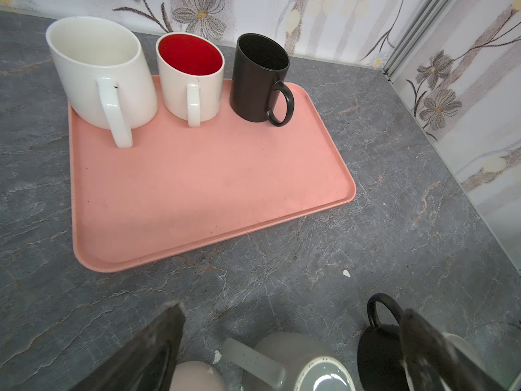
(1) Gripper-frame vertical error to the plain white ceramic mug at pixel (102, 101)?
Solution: up: 0.067 meters
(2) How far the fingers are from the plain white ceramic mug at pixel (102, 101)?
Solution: roughly 0.271 meters
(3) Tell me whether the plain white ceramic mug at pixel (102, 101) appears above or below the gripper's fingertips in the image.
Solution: above
